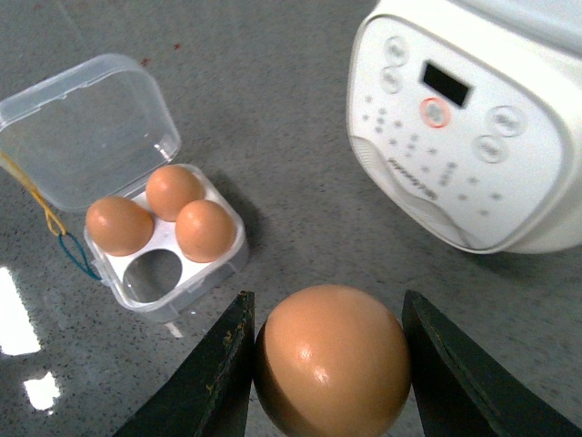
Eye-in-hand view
### Identify the one closer to the camera: the surface at 35,111 or the surface at 331,360.
The surface at 331,360.

### Identify the one closer to the camera: the surface at 126,346 or the surface at 553,240.
The surface at 553,240.

### Identify the one closer to the camera: the surface at 258,51 or the surface at 336,137.
The surface at 336,137.

### Need depth of the surface at 211,133 from the camera. Roughly is fine.
38 cm.

